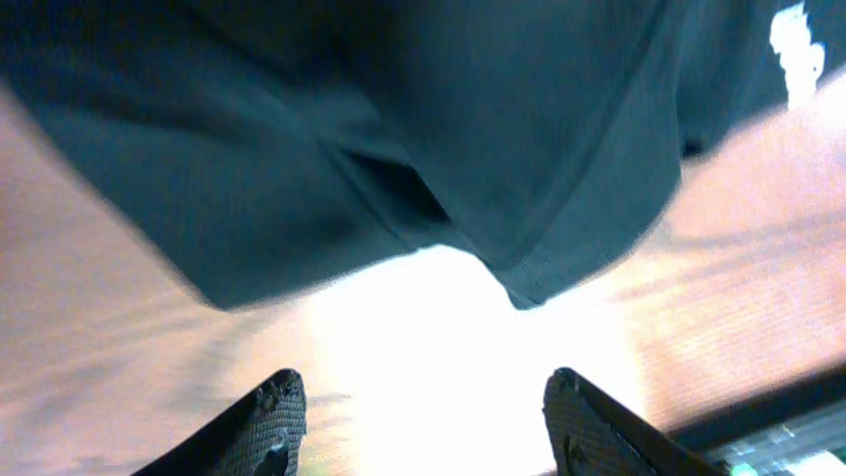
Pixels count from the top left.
how far sideways is the black garment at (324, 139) from the tool tip
a: left 0.030 m b: right 0.030 m
a
Determine if the end effector, advanced 0.03 m along its pointing direction, would still be short of the black garment.
a: Yes b: No
a
